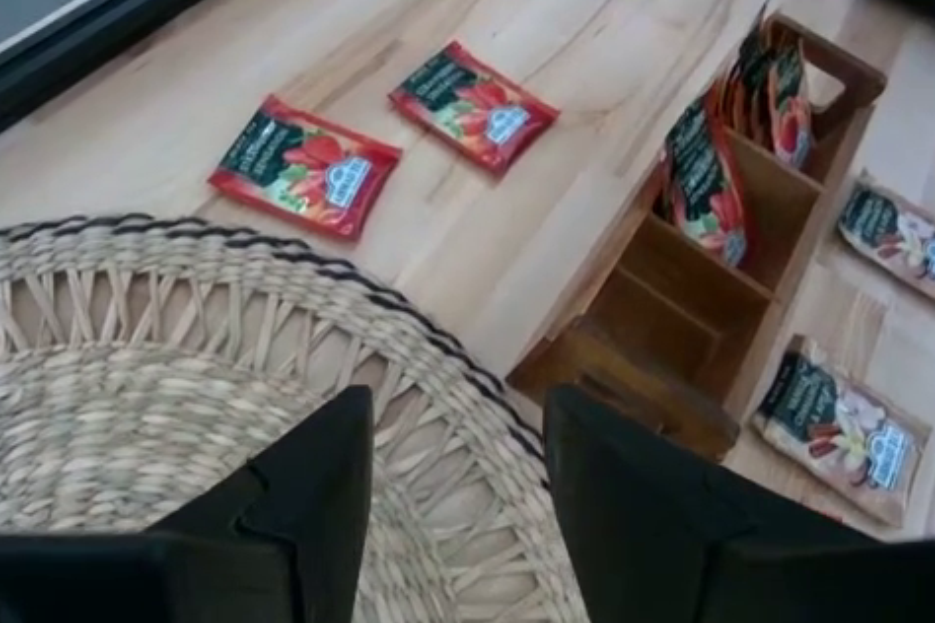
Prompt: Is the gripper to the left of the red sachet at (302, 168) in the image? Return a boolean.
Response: false

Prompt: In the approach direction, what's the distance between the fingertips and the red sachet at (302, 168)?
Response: Approx. 21.3cm.

